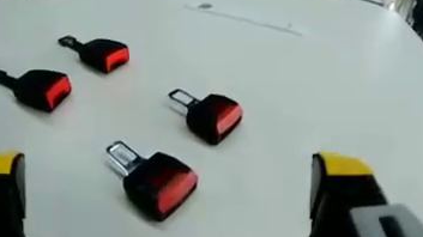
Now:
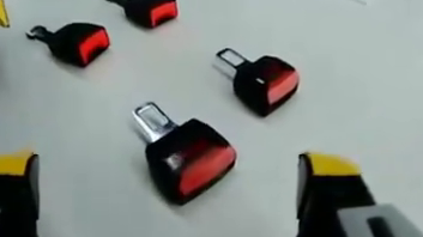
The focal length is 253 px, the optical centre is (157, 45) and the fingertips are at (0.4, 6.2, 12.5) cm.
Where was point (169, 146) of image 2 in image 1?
[142, 176]
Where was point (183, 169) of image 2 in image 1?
[158, 193]
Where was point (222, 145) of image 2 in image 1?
[185, 171]
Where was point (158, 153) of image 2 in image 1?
[134, 183]
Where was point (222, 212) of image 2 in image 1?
[191, 228]
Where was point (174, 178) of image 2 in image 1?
[152, 201]
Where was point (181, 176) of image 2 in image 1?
[158, 198]
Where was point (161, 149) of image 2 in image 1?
[135, 179]
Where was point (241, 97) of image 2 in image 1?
[194, 130]
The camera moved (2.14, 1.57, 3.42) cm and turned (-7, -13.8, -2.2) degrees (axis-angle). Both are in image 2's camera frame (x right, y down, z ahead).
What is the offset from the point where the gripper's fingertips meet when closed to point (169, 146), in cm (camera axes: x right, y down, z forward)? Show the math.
Match in image 1: (142, 176)
Lens distortion: too large to triangulate
Estimated depth ≈ 15.6 cm
Right of the camera ≈ 0.8 cm
Down from the camera ≈ 6.6 cm
From the fingertips = (right, down, depth) − fingertips = (0.8, 6.6, 15.6) − (0.4, 6.2, 12.5) = (0.4, 0.4, 3.1) cm
Between the fingers? no
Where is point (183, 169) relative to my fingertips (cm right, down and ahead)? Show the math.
Match in image 1: (158, 193)
Lens distortion: too large to triangulate
Estimated depth ≈ 14.2 cm
Right of the camera ≈ 1.6 cm
Down from the camera ≈ 7.6 cm
From the fingertips = (right, down, depth) − fingertips = (1.6, 7.6, 14.2) − (0.4, 6.2, 12.5) = (1.2, 1.4, 1.7) cm
Between the fingers? no
